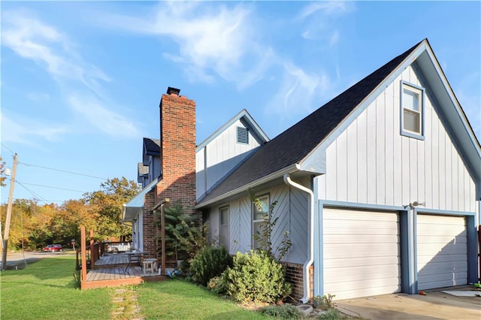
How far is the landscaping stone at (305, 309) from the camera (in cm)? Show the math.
Edges: (296, 308), (313, 308)
Real size ≈ 32.3 cm
Size in pixels = 313 - 296 = 17 px
Focal length ≈ 280 px
Depth = focal length × real size / size in pixels = 280 × 32.3 / 17 = 532.0 cm
